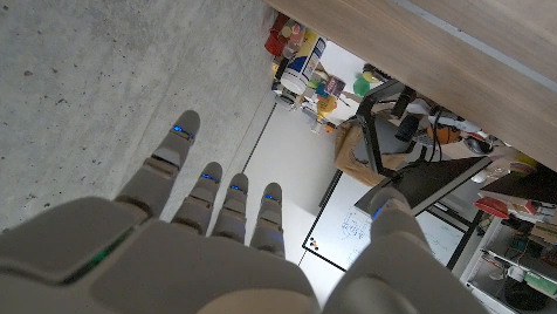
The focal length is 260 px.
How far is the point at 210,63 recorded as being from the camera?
72.8 centimetres

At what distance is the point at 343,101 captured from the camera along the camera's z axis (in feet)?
5.456

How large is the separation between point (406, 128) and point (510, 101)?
2.239ft

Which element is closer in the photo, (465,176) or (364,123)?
(465,176)

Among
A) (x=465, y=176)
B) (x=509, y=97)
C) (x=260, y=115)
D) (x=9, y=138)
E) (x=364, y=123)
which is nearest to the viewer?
(x=9, y=138)

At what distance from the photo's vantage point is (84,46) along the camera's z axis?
0.344 metres

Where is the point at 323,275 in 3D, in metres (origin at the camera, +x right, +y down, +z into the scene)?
(0.444, 1.090, 2.487)

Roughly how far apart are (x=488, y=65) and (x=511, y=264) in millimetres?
2246

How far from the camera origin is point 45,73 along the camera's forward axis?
0.309m

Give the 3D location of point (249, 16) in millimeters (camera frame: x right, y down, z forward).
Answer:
(-91, -403, 850)

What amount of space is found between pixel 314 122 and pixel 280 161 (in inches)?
18.46

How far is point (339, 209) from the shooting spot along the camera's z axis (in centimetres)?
223.6

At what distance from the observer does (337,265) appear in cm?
223.2

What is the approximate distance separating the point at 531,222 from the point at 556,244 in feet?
0.933

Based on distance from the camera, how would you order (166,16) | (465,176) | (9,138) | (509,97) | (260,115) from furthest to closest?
(260,115) → (465,176) → (509,97) → (166,16) → (9,138)

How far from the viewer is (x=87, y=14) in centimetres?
33.0

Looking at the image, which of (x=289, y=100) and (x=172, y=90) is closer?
(x=172, y=90)

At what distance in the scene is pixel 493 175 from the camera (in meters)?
1.352

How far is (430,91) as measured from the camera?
705 mm

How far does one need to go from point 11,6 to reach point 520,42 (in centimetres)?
66.5

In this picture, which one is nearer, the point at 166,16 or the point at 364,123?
the point at 166,16

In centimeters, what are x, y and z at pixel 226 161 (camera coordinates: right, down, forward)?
(-31.5, 2.8, 156.1)

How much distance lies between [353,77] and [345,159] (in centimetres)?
101.6
